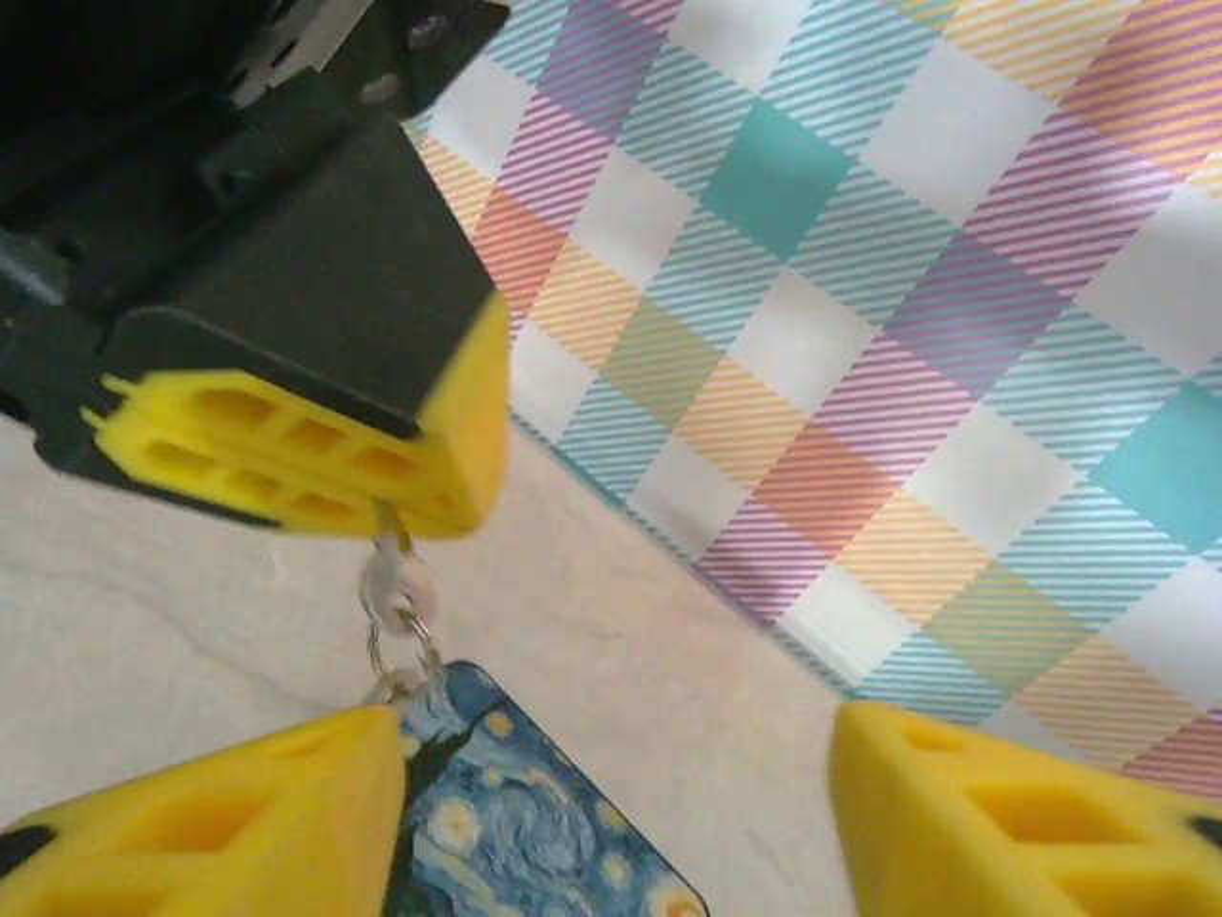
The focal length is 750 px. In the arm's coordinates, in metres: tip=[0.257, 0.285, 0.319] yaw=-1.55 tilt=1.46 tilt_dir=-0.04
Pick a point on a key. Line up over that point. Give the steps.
Key: at (392, 566)
Spot straight below the gripper: below the picture
Gap right in the picture ≈ -0.031 m
Gap up in the picture ≈ 0.035 m
Picture right, in the arm's axes = (cos(yaw), sin(yaw)) = (cos(-1.55), sin(-1.55)) = (0.021, -1.000)
Picture up, in the arm's axes = (-sin(yaw), cos(yaw)) = (1.000, 0.021)
Move = gap right × picture right + gap up × picture up = -0.031 × (0.021, -1.000) + 0.035 × (1.000, 0.021) = (0.034, 0.032) m
Target = tip + move = (0.257, 0.285) + (0.034, 0.032) = (0.291, 0.317) m
Length of the move = √(0.034² + 0.032²) = 0.047 m
Lined up to begin with (within 0.02 m)? 0.047 ≥ 0.02, so no
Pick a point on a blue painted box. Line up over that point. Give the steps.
Blue painted box: at (518, 828)
Spot straight below the gripper: below the picture
Gap right in the picture ≈ 0.074 m
Gap up in the picture ≈ 0.127 m
Picture right, in the arm's axes = (cos(yaw), sin(yaw)) = (cos(-1.55), sin(-1.55)) = (0.021, -1.000)
Picture up, in the arm's axes = (-sin(yaw), cos(yaw)) = (1.000, 0.021)
Move = gap right × picture right + gap up × picture up = 0.074 × (0.021, -1.000) + 0.127 × (1.000, 0.021) = (0.129, -0.071) m
Target = tip + move = (0.257, 0.285) + (0.129, -0.071) = (0.386, 0.214) m
Length of the move = √(0.129² + (-0.071)²) = 0.147 m
Lined up to begin with (within 0.02 m)? 0.147 ≥ 0.02, so no
